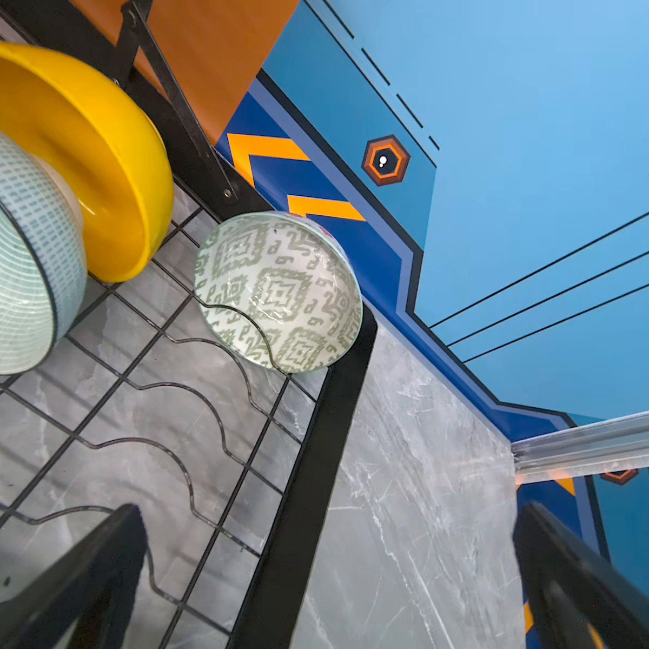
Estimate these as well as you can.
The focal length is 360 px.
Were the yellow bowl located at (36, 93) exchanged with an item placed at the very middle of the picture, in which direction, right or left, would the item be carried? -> Left
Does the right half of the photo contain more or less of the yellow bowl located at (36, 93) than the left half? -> Less
